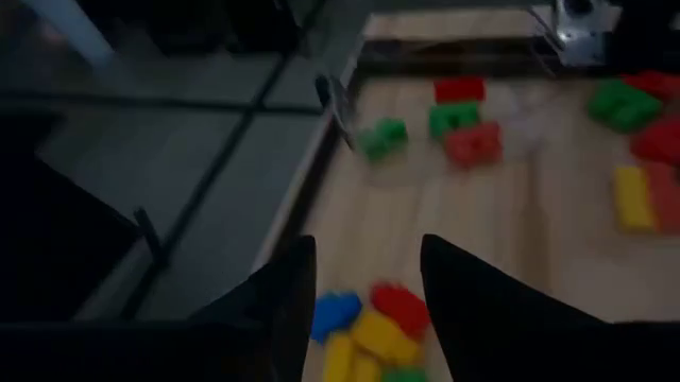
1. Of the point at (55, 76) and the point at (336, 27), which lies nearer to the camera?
the point at (336, 27)
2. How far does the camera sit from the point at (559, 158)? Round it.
0.4 metres
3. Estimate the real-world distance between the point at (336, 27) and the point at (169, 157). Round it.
1.3 metres
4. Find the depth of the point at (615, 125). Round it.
0.4 metres
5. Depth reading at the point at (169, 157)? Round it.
1.9 metres
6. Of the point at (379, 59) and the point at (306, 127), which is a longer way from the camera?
the point at (306, 127)
